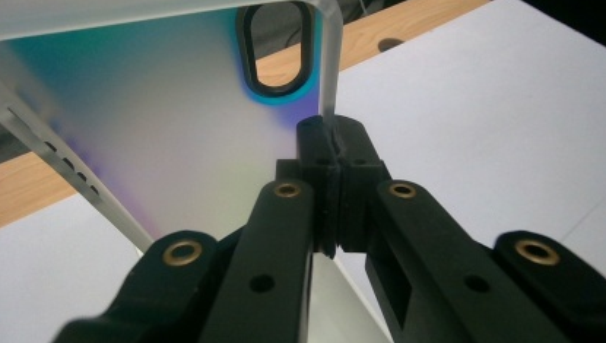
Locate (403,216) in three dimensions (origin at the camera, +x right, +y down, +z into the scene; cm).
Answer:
(2.2, 1.0, 7.1)

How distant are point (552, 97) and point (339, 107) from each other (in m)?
0.280

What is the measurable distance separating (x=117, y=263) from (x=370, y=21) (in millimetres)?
480

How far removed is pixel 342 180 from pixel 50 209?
0.318m

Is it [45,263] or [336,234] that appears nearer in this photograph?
[336,234]

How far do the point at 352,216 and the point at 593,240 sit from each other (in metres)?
0.340

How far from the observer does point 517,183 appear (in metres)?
0.330

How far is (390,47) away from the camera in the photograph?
1.545 feet

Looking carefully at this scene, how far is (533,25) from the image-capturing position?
1.595 feet

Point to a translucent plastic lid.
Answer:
(177, 120)

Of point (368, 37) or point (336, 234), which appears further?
point (368, 37)

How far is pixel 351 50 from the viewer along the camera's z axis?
0.464 meters

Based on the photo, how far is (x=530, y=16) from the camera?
0.499 metres

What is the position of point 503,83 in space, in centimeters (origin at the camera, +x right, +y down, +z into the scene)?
(26.3, -11.5, 41.1)

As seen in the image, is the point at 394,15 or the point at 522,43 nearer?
the point at 522,43

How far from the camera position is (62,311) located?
0.247 metres

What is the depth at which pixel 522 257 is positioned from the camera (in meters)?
0.061

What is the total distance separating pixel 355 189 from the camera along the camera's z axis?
8.9 cm
